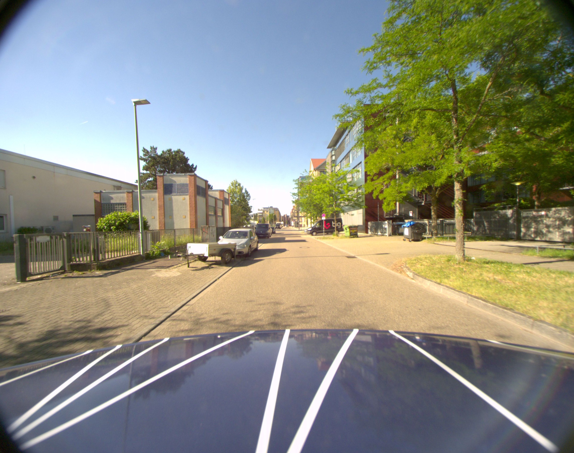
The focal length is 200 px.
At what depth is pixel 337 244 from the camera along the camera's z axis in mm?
16832

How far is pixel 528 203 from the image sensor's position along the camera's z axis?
15.9 meters

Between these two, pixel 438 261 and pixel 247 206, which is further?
pixel 247 206

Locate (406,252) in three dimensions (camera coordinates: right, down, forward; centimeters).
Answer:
(654, 131, 1110)

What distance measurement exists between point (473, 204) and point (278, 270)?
39096 mm

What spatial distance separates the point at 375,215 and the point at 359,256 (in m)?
18.1

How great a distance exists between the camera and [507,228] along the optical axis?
14.7m

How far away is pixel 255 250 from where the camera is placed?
42.5 feet

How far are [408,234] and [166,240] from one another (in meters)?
16.6

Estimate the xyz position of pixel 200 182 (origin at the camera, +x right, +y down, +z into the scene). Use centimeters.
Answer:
(-836, -443, 1930)

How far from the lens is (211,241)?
15.6 meters

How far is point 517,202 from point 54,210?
134 feet

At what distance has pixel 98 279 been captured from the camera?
6353 millimetres

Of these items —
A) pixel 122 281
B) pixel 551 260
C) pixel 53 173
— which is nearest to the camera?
pixel 122 281

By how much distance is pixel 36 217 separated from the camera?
1873cm

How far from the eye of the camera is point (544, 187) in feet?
46.7

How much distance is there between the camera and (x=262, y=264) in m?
8.98

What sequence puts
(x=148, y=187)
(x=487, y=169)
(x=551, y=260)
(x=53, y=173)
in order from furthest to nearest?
(x=148, y=187) > (x=53, y=173) > (x=487, y=169) > (x=551, y=260)

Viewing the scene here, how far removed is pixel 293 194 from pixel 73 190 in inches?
1301

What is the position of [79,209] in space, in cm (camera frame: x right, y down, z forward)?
(-2341, -216, 2264)

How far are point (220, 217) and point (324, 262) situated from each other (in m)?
19.1

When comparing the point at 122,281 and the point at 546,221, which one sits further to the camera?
the point at 546,221

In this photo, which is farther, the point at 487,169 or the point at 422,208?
the point at 422,208
